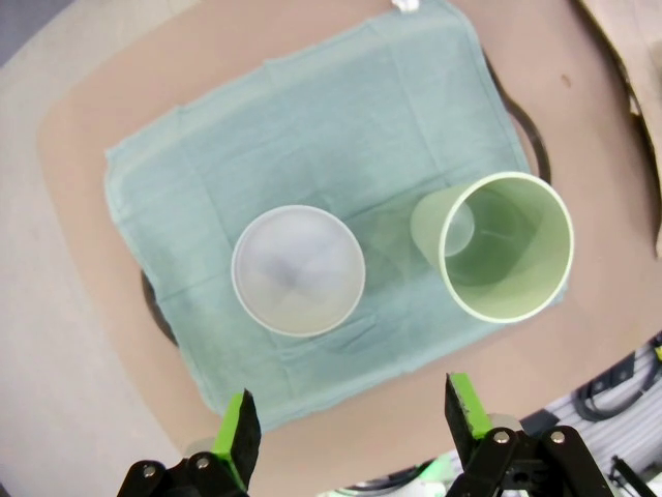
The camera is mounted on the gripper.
The estimated depth of point (201, 415) from the camera is 39 cm.
The camera sees point (148, 246) at a depth of 35 cm.
Point (454, 39) appears at a camera distance of 31 cm.
The range from the camera to point (370, 254) is 36 cm.
The camera depth at point (442, 341) is 38 cm.
Seen from the camera, point (241, 36) lies at a depth of 32 cm.
